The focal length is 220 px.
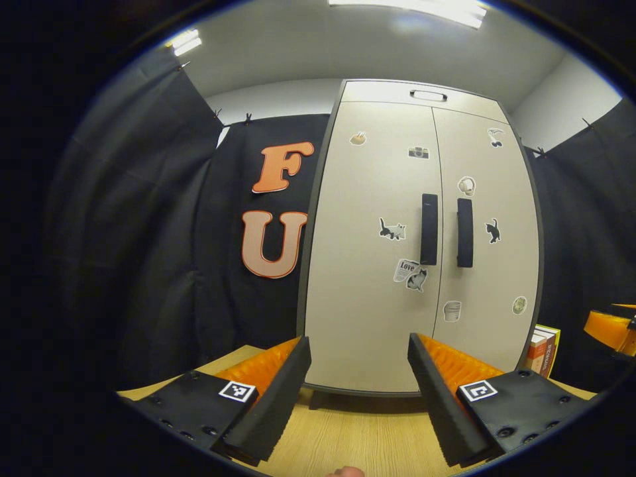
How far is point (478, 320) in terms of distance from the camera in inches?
12.03

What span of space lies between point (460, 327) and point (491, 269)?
149 millimetres

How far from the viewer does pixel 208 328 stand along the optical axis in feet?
2.995

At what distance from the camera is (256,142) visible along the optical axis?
1108 mm

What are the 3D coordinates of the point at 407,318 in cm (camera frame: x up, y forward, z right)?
(-17.7, 35.3, 16.5)

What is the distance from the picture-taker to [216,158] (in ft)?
3.363

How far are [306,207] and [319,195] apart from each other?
537mm

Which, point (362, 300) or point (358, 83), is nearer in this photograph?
point (362, 300)

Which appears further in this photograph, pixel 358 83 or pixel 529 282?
pixel 358 83

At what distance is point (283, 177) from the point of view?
1024 millimetres

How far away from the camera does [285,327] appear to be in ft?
3.159

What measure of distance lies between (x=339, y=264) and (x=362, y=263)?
4.5 cm

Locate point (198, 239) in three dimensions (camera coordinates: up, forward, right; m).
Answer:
(-0.002, 0.917, -0.588)

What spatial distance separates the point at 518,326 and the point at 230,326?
1.235m

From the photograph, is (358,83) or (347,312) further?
(358,83)

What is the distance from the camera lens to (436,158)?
38.3 cm

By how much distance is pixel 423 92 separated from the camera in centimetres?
44.4
